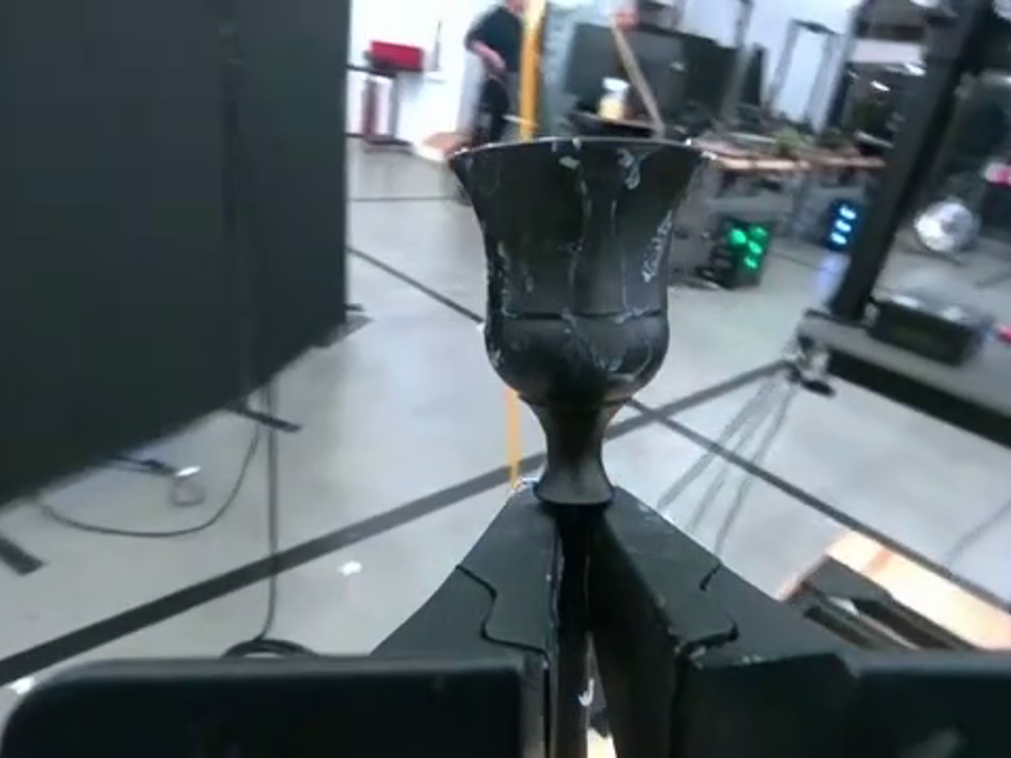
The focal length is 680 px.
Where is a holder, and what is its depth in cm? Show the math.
Location: (578, 274)
Edges: (578, 137), (578, 497)
Size in pixels = 497 - 137 = 360 px
Physical size ~ 4.7 cm
Depth = focal length * physical size / size in pixels = 680 * 4.7 / 360 = 8.9 cm
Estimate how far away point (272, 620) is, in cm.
156.6
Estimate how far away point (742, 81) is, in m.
4.460
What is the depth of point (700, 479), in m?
2.366
